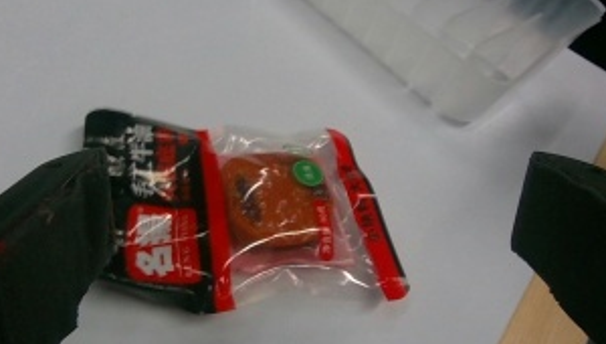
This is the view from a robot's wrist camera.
depth of pixel (405, 128): 32.9 cm
larger camera distance pixel (447, 160) or pixel (223, 286): pixel (447, 160)
camera-nearest of pixel (503, 13) and pixel (402, 201): pixel (402, 201)
pixel (598, 227) depth value: 7.6 cm
camera-to-pixel (536, 148) distance: 37.0 cm
direct distance pixel (223, 286)–pixel (598, 227): 14.7 cm
